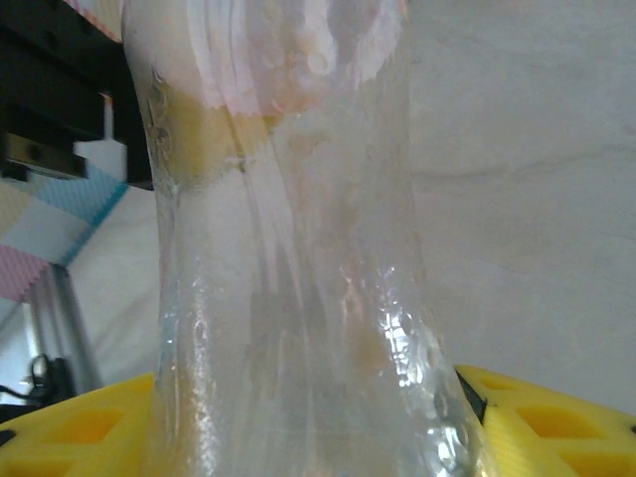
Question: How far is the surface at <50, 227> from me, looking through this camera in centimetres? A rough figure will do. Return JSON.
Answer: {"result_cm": 61}

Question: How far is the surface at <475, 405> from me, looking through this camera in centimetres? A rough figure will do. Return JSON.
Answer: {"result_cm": 7}

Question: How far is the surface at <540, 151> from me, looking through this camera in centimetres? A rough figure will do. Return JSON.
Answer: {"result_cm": 27}

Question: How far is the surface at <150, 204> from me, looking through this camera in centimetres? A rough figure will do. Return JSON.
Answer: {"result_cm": 53}

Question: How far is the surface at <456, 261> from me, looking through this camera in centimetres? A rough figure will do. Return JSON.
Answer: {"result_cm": 27}

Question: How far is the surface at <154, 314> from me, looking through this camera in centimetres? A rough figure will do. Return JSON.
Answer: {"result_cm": 43}

